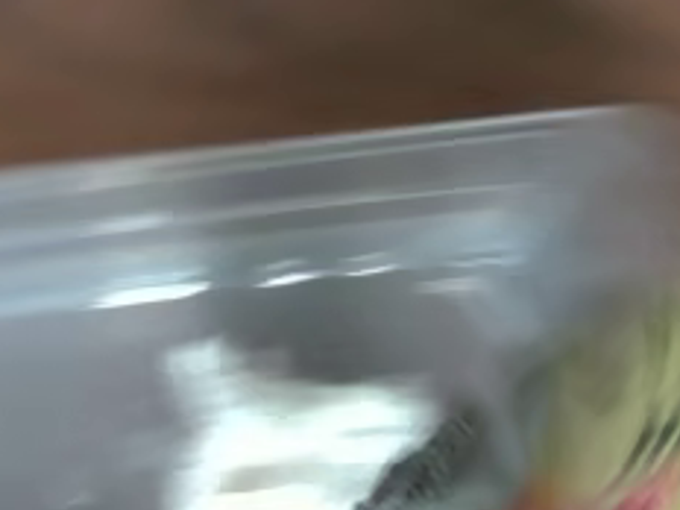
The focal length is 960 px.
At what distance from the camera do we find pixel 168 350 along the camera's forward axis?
0.972 feet

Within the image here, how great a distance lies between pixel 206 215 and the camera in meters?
0.309

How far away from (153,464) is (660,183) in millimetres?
186

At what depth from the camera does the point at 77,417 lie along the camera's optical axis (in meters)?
0.290

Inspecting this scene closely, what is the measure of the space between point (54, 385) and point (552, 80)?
0.626 ft

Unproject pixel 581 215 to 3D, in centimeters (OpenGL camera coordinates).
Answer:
(7.7, 1.2, -31.4)

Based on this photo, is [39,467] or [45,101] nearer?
[39,467]

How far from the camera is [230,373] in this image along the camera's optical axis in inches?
11.61

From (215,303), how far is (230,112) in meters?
0.065

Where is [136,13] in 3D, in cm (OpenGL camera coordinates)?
(-7.0, 8.3, -32.6)

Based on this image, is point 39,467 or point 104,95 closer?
point 39,467

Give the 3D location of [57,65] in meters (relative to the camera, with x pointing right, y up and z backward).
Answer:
(-0.097, 0.064, -0.320)

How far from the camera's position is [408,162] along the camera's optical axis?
0.316 metres

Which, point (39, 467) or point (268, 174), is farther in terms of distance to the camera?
point (268, 174)

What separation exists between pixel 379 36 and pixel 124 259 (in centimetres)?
11.4

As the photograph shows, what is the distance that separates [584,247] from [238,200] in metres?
0.112

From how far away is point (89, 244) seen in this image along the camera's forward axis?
304 millimetres

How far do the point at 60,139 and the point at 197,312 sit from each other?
7.6cm

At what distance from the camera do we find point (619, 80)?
326mm

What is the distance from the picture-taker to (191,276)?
30.3 cm

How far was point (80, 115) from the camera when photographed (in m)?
0.316
